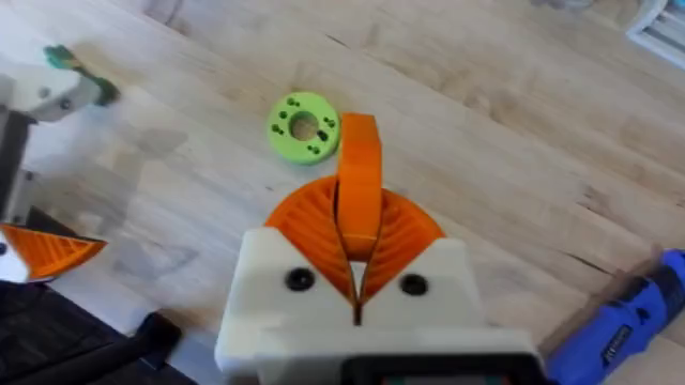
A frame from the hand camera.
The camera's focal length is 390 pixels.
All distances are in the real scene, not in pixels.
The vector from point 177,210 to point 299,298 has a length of 401 mm.
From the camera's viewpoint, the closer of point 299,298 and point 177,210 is point 299,298.
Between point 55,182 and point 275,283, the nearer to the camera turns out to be point 275,283.
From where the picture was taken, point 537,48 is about 503 mm away.
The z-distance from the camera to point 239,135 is 498 mm.
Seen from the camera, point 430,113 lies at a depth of 494 mm.
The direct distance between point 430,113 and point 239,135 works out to 244 mm.
